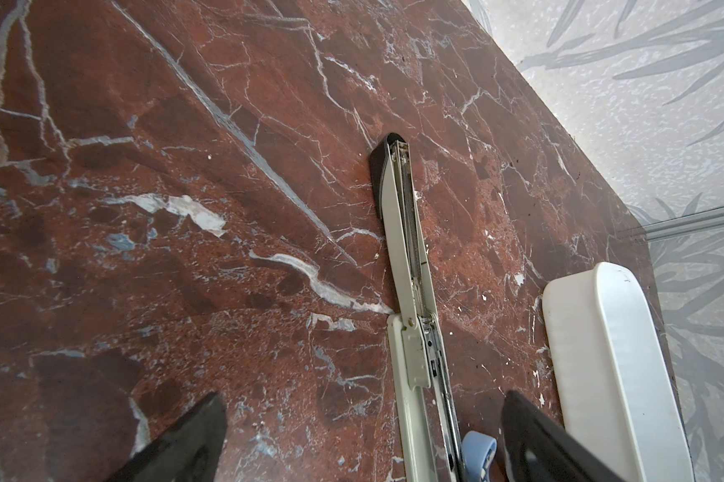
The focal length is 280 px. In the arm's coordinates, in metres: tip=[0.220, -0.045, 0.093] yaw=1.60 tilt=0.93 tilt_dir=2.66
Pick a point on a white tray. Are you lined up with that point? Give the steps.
White tray: pixel (612, 367)
Where the gripper would land if lowered straight down: (277, 382)
Gap right in the image ≈ 0.302 m
Gap up in the image ≈ -0.002 m
Image right, in the arm's axes = (cos(yaw), sin(yaw)) = (cos(1.60), sin(1.60)) = (-0.029, 1.000)
Image up, in the arm's axes = (-sin(yaw), cos(yaw)) = (-1.000, -0.029)
Move = gap right × image right + gap up × image up = 0.302 × (-0.029, 1.000) + (-0.002) × (-1.000, -0.029) = (-0.007, 0.302) m
Target = tip + move = (0.220, -0.045) + (-0.007, 0.302) = (0.213, 0.257) m
Distance to move = √((-0.007)² + 0.302²) = 0.302 m
Lined up (within 0.02 m)? 0.302 ≥ 0.02, so no
